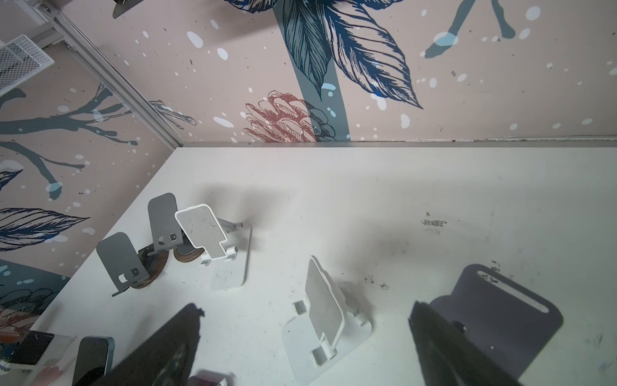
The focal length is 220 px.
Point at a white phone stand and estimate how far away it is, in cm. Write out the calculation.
Location: (223, 237)
Opposite edges: (203, 204), (243, 282)
Span in pixels = sqrt((243 - 203)^2 + (282 - 204)^2) = 88 px
True span ≈ 14.3 cm
Distance = focal length * true span / span in pixels = 220 * 14.3 / 88 = 35.8 cm
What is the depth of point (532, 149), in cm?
32.6
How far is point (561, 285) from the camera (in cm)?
23.3
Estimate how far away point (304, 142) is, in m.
0.553
